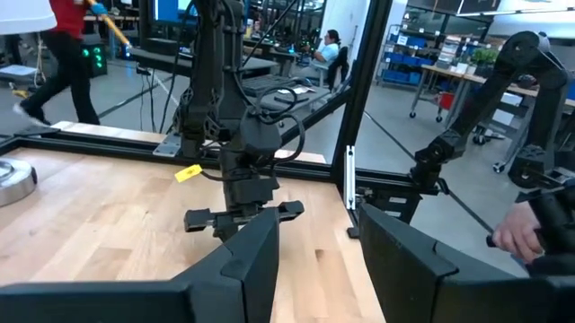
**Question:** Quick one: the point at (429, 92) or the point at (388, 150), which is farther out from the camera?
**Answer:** point at (429, 92)

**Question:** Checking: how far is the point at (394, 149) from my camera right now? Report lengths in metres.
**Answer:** 3.59

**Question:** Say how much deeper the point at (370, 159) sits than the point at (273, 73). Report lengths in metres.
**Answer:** 1.60

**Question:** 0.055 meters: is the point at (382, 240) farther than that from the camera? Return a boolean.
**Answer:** True

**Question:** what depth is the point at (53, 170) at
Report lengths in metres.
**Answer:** 0.58

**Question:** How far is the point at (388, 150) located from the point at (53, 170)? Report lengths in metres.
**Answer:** 3.39

